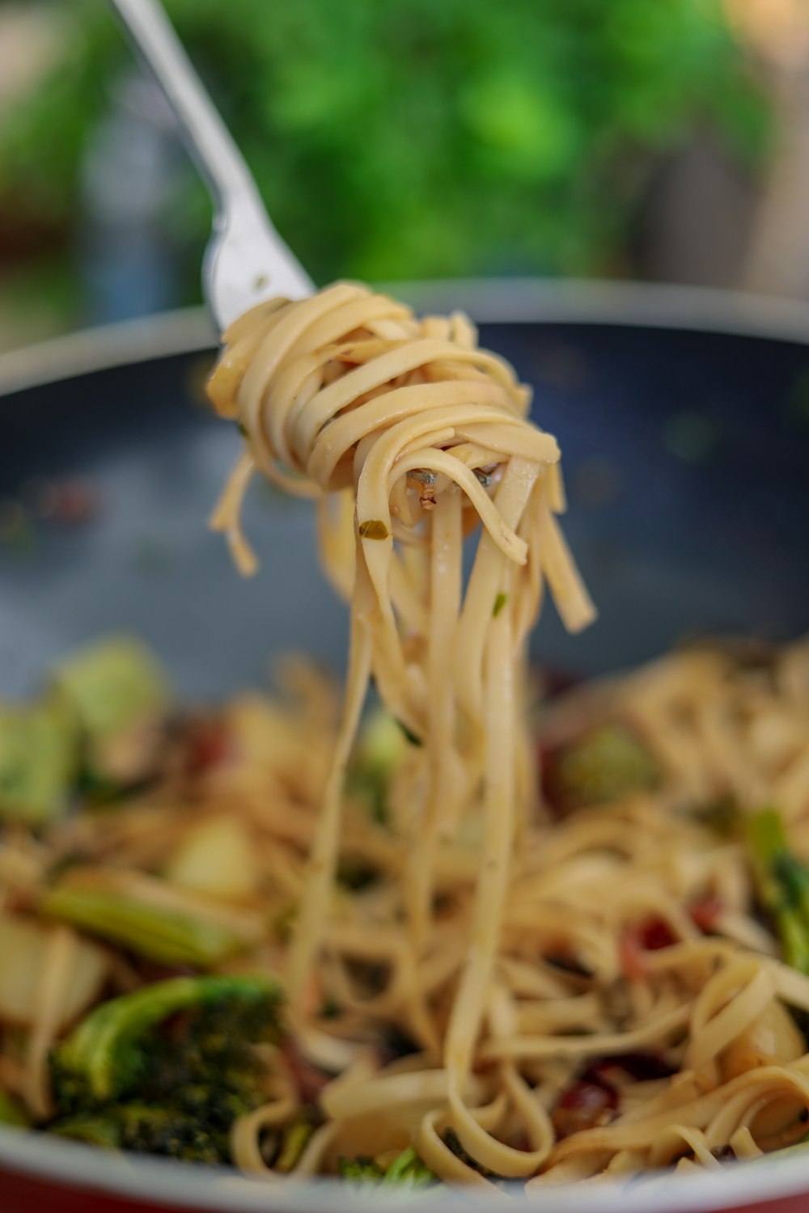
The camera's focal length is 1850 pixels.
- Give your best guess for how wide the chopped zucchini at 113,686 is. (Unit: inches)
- 1.0 in
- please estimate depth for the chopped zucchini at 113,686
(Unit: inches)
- 16.7 in
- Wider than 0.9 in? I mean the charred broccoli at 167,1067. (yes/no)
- yes
